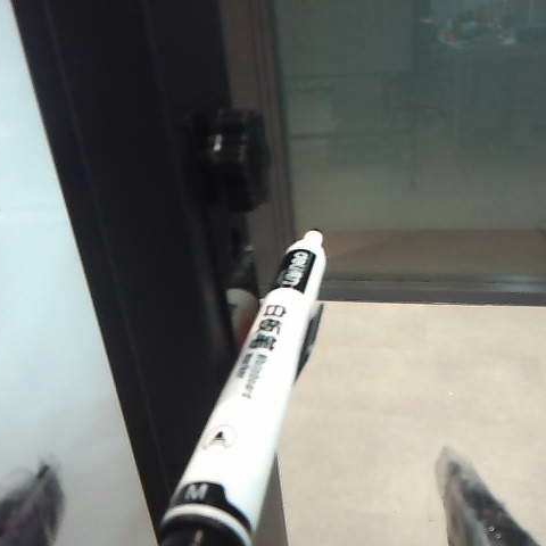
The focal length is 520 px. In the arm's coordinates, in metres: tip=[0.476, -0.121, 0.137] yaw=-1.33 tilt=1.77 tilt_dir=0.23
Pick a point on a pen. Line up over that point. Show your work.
Pen: at (258, 404)
Where the gripper would land: (251, 483)
Gap right in the picture ≈ 0.000 m
Gap up in the picture ≈ 0.020 m
Picture right, in the arm's axes = (cos(yaw), sin(yaw)) = (cos(-1.33), sin(-1.33)) = (0.238, -0.971)
Picture up, in the arm's axes = (-sin(yaw), cos(yaw)) = (0.971, 0.238)
Move = gap right × picture right + gap up × picture up = 0.000 × (0.238, -0.971) + 0.020 × (0.971, 0.238) = (0.019, 0.005) m
New position = tip + move = (0.476, -0.121) + (0.019, 0.005) = (0.495, -0.116) m
Distance to move = √(0.019² + 0.005²) = 0.01965 m
Lined up before the move (within 0.02 m)? 0.01965 < 0.02, so yes
